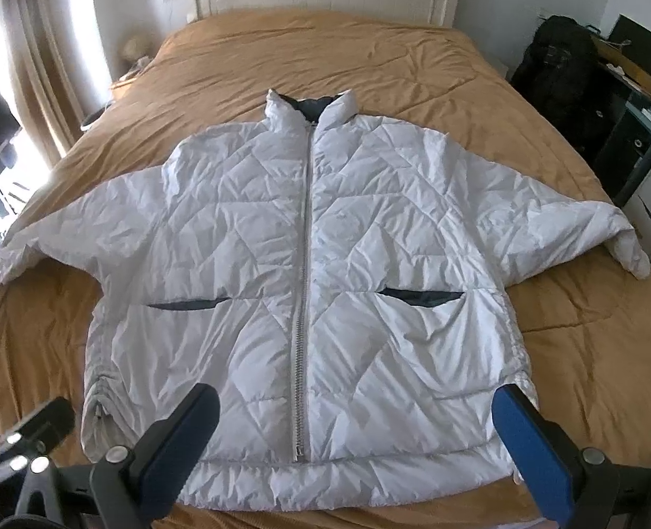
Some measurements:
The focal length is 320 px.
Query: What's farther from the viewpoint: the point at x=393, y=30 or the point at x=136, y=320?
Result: The point at x=393, y=30 is farther.
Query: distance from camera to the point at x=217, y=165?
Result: It's 53.6 centimeters away.
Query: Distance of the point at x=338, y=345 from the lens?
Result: About 32.2 centimeters.
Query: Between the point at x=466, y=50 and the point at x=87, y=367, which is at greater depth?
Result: The point at x=466, y=50 sits farther back.
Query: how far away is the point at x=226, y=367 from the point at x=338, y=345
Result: About 12.2 centimeters.
